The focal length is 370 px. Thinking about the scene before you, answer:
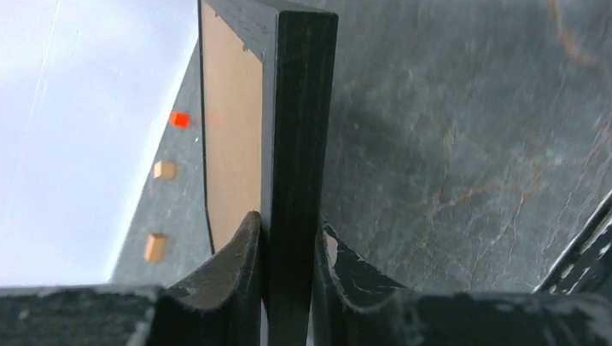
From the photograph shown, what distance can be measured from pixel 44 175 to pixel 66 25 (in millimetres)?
303

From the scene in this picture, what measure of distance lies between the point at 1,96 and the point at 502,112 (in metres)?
0.770

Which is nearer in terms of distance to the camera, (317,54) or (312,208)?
(317,54)

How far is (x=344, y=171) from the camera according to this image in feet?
1.362

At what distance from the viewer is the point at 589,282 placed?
0.825 ft

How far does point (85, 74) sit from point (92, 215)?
326 millimetres

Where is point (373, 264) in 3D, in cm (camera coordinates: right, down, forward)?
(6.7, 9.2, 37.2)

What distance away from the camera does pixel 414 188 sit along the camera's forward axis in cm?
35.2

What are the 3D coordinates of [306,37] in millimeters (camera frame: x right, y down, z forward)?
(0, -32, 88)

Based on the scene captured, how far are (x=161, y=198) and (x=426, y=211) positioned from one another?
1.891 ft

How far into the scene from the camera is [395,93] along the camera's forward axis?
0.381 metres

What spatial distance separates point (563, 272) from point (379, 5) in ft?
1.027

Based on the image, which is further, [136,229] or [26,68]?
[136,229]

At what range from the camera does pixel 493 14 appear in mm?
321

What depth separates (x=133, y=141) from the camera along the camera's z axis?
793 millimetres

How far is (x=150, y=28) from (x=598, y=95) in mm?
711

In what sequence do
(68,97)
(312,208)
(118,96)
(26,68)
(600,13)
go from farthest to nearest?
(118,96), (68,97), (26,68), (600,13), (312,208)

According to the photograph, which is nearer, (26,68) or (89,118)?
(26,68)

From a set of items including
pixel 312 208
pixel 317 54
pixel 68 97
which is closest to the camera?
pixel 317 54

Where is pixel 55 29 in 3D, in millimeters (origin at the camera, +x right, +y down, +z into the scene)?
(-436, -251, 621)

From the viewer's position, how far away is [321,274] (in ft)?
0.275

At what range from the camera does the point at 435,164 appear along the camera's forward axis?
1.117 ft

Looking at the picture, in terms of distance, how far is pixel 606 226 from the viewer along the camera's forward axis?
250 millimetres
